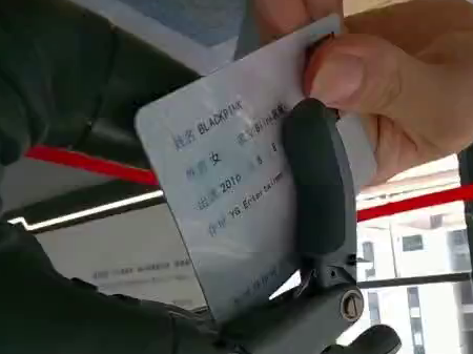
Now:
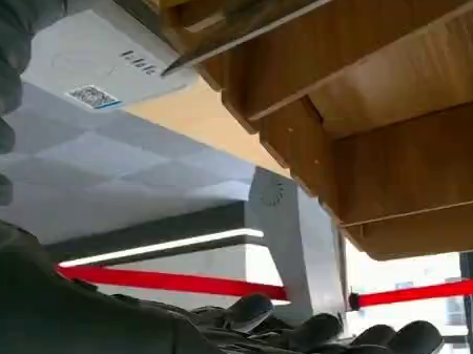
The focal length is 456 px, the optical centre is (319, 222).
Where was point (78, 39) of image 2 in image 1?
out of view
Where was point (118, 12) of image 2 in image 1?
out of view
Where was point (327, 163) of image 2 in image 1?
out of view
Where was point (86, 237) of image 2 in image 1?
[84, 199]
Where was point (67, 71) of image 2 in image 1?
out of view
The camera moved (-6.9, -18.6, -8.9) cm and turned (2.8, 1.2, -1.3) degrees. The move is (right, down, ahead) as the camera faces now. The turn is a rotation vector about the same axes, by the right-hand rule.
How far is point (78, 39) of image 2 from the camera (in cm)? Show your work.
Same point in image 1: out of view, so can't triangulate
Estimated depth ≈ 22.2 cm
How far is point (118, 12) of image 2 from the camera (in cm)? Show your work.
Same point in image 1: out of view, so can't triangulate
Estimated depth ≈ 21.3 cm
